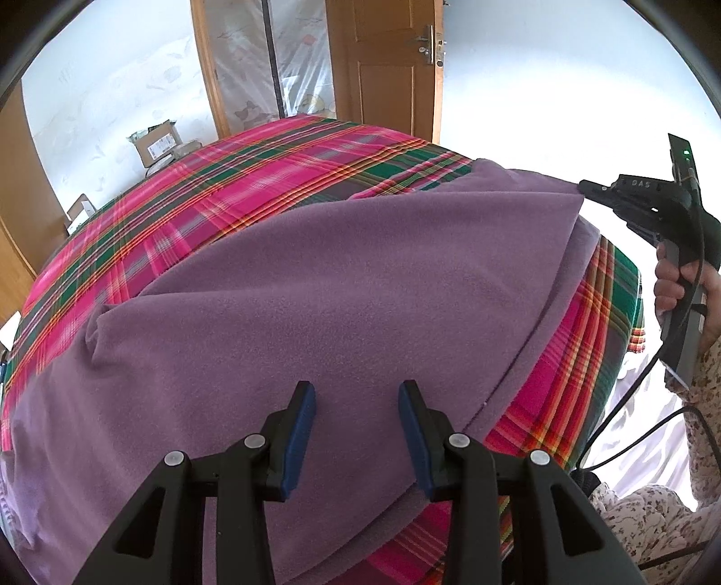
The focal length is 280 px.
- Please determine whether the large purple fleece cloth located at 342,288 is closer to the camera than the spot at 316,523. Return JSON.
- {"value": false}
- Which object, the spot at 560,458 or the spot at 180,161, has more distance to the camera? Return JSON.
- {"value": "spot at 180,161"}
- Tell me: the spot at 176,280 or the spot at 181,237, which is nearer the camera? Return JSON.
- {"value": "spot at 176,280"}
